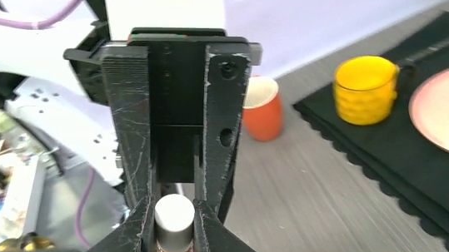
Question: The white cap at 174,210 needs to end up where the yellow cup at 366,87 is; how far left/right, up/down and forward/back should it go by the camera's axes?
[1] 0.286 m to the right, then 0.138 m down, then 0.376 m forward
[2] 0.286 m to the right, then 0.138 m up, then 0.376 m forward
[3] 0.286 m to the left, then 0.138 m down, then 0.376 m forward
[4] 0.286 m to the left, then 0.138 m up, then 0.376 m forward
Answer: 2

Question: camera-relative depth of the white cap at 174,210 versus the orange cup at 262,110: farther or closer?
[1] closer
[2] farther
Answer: 1

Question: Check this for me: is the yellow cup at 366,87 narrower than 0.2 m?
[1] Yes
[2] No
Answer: 1

